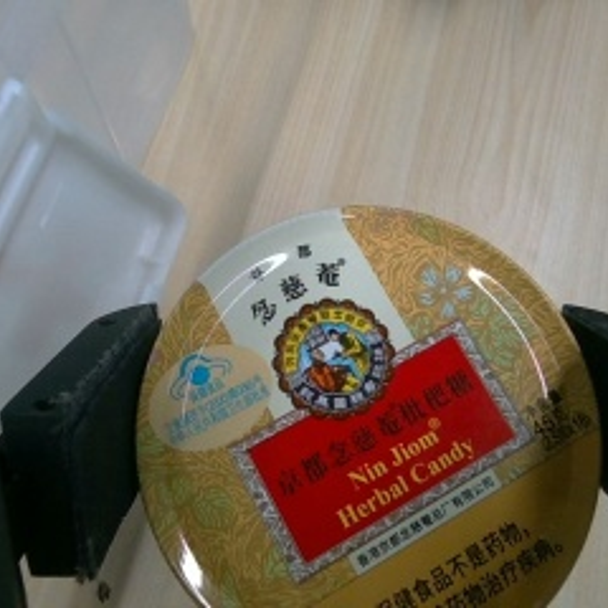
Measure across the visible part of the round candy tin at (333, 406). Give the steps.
Real size ≈ 6.6 cm
Opposite edges: (140, 406), (594, 406)
Size in pixels = 594 − 140 = 454 px
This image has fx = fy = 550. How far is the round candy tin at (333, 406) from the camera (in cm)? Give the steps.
Depth = focal length × real size ÷ size in pixels = 550 × 6.6 ÷ 454 = 8.0 cm
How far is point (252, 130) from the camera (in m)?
0.223
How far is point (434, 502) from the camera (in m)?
0.076
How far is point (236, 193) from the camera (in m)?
0.214
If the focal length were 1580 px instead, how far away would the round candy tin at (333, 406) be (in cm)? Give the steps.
Depth = focal length × real size ÷ size in pixels = 1580 × 6.6 ÷ 454 = 23.0 cm
